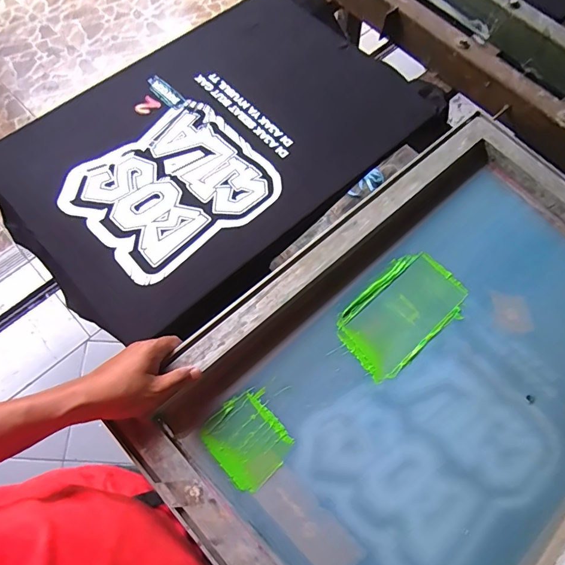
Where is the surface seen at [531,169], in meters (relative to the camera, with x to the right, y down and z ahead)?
(0.354, -0.159, 0.635)

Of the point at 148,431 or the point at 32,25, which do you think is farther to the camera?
the point at 32,25

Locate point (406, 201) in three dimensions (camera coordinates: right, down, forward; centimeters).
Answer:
(16.5, -10.7, 58.7)

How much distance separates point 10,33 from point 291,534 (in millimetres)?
2614

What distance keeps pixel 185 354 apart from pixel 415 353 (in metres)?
0.277

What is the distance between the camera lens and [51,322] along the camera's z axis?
143.0cm

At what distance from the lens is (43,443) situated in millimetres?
1245

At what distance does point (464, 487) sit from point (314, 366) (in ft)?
0.715

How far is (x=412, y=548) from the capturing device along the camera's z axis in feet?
1.441

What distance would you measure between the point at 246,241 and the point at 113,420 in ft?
0.957

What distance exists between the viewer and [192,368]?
0.444 meters

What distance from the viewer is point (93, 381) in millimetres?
395

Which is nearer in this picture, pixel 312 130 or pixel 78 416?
pixel 78 416

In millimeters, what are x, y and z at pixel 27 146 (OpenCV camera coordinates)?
(-375, -198, 619)

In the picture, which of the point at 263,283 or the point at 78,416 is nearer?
the point at 78,416

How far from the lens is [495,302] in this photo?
565 mm

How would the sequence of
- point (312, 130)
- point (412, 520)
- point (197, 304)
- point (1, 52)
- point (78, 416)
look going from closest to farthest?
point (78, 416)
point (412, 520)
point (197, 304)
point (312, 130)
point (1, 52)

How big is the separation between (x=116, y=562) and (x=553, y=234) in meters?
0.670

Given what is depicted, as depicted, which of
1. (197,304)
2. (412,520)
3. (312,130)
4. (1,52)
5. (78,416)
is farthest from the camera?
(1,52)

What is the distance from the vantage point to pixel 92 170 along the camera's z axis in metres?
0.617

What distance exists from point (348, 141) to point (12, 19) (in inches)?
93.21

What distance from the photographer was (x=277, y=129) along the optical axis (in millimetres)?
674

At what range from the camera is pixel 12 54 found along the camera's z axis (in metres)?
2.062
